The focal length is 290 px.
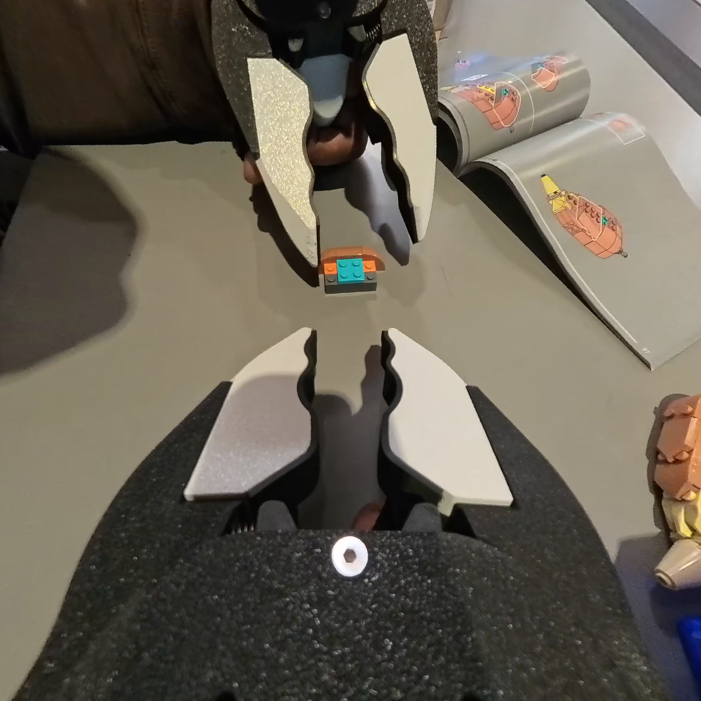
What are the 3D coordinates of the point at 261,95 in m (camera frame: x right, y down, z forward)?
(-0.041, -0.118, 0.136)

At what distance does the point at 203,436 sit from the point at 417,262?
0.169 metres

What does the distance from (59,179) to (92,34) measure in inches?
3.89

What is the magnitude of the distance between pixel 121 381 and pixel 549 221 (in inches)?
10.92

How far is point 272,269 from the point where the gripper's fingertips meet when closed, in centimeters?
8.5

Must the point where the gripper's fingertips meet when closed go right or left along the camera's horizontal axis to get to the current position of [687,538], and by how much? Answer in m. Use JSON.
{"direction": "right", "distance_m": 0.146}

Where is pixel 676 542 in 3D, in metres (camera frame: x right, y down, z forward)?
(0.144, 0.085, 0.130)

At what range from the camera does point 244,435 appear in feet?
0.249

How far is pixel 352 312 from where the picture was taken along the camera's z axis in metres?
0.183

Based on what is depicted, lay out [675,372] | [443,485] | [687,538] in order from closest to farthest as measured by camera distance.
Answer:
1. [443,485]
2. [687,538]
3. [675,372]

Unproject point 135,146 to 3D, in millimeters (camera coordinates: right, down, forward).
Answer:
(-176, -167, 240)

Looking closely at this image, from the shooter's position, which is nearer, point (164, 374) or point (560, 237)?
point (164, 374)

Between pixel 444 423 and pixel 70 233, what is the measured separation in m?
0.272

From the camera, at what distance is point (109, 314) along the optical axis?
18.0cm

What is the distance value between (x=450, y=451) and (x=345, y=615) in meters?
0.042

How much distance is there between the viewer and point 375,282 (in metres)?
0.181

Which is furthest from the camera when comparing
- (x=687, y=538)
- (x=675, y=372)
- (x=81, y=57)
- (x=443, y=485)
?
(x=81, y=57)

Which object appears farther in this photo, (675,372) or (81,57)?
(81,57)

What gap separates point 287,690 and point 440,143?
0.313 meters

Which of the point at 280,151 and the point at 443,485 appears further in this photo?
the point at 280,151

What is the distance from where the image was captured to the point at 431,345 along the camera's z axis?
0.174 metres

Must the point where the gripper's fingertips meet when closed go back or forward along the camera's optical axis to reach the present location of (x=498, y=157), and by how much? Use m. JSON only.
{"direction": "forward", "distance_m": 0.060}

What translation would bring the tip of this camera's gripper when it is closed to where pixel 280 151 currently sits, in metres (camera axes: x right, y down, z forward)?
(-0.033, -0.087, -0.003)

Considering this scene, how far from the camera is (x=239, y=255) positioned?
0.652 ft

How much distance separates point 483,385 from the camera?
165mm

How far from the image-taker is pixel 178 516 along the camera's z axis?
5.9 cm

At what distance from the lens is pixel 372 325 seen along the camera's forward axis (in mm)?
179
